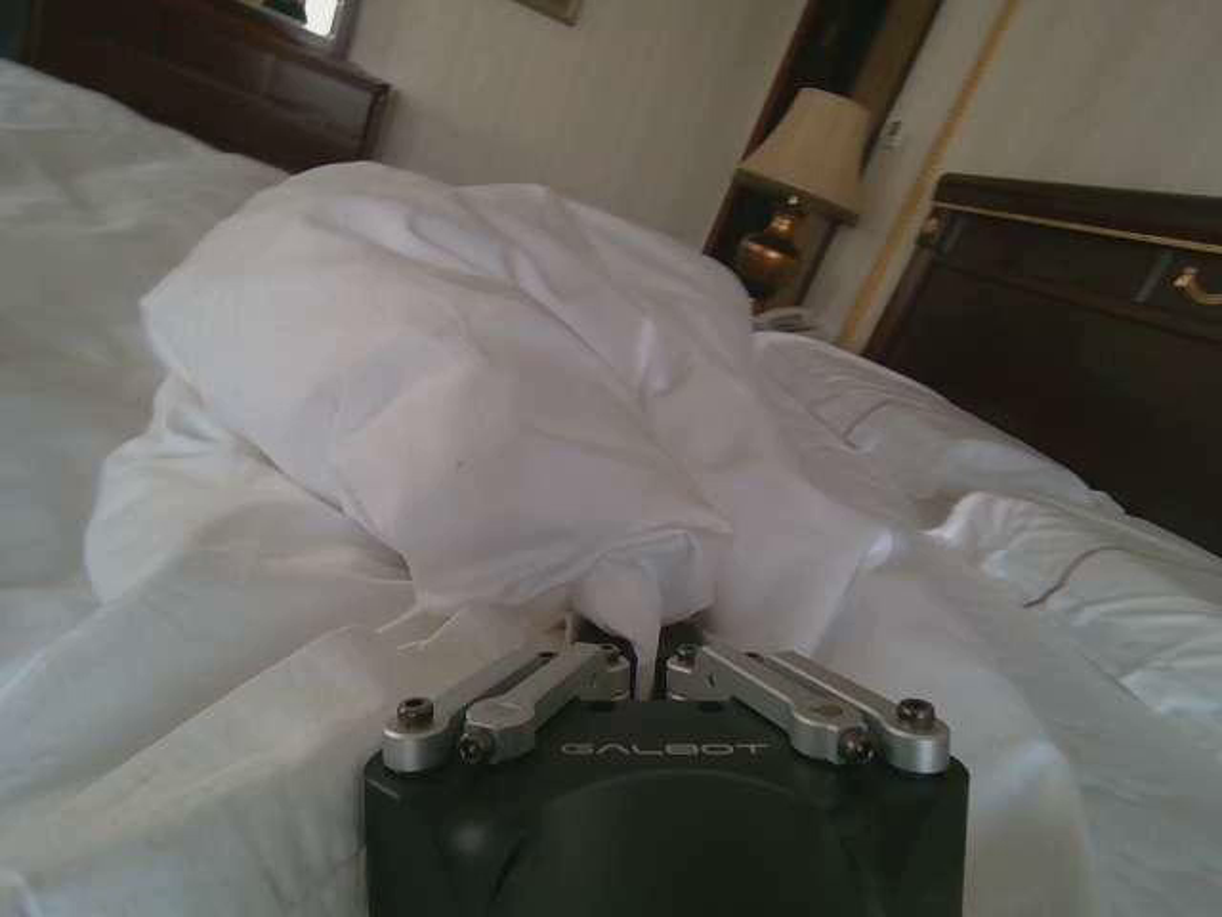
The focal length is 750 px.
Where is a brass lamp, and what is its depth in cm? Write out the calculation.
Position in the image: (808, 161)
Edge pixels: (788, 279), (810, 89)
Size in pixels = √((810 - 788)² + (279 - 89)²) = 191 px
Real size ≈ 57.7 cm
Distance = focal length × real size / size in pixels = 750 × 57.7 / 191 = 226.6 cm
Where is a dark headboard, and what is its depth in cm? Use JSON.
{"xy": [1041, 310], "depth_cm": 160.2}
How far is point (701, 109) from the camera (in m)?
3.487
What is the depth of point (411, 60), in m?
3.194
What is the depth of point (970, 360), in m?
1.769
